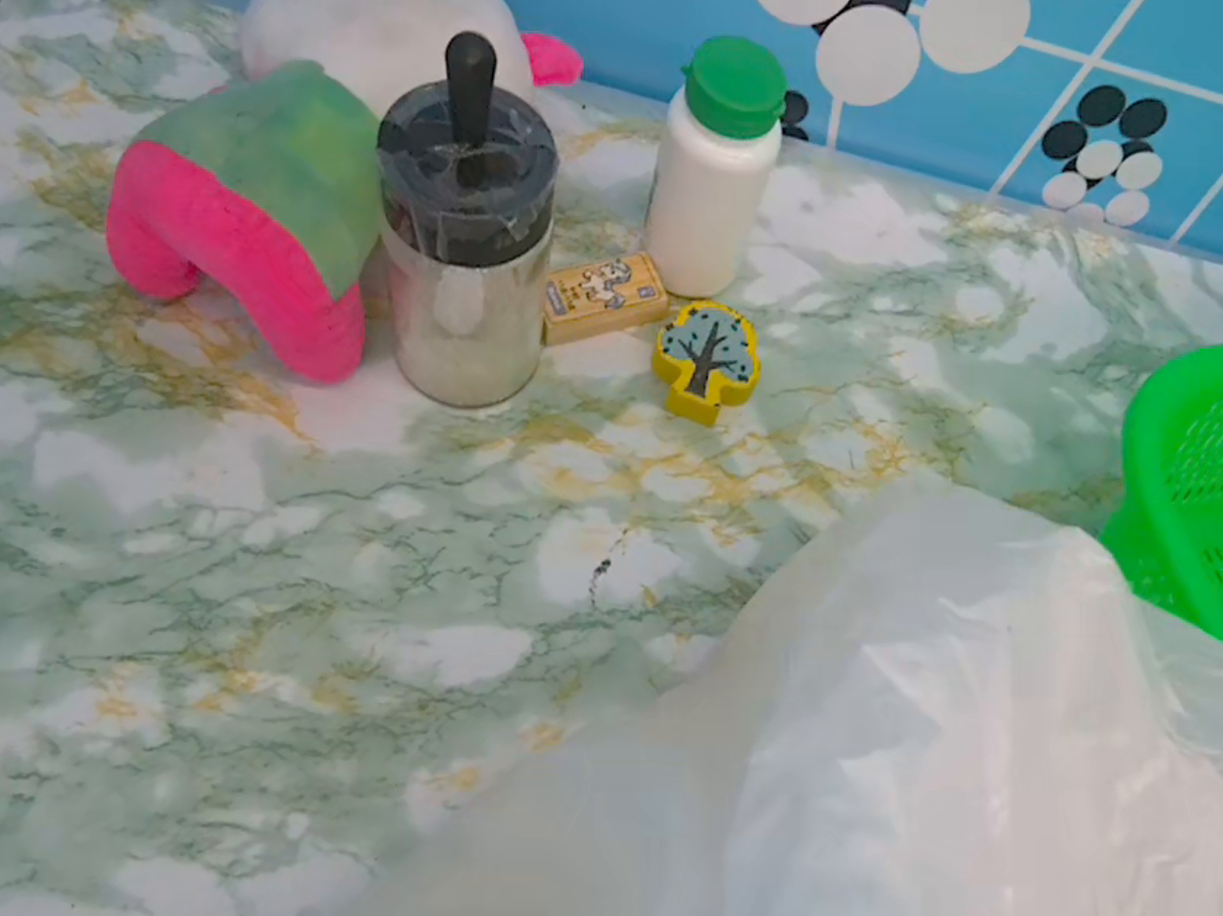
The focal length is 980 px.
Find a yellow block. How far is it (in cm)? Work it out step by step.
Location: (702, 362)
Edge pixels: (675, 312), (738, 406)
Apparent span = √((738 − 675)² + (406 − 312)²) = 113 px
Real span ≈ 5.1 cm
Distance = focal length × real span / apparent span = 980 × 5.1 / 113 = 44.2 cm
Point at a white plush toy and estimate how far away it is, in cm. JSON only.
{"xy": [375, 5], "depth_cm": 40.4}
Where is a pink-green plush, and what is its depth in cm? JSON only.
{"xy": [256, 204], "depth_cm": 36.3}
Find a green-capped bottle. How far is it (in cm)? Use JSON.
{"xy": [711, 158], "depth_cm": 40.8}
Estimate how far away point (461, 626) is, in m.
0.386
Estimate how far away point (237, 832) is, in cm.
33.6
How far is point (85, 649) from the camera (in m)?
0.351
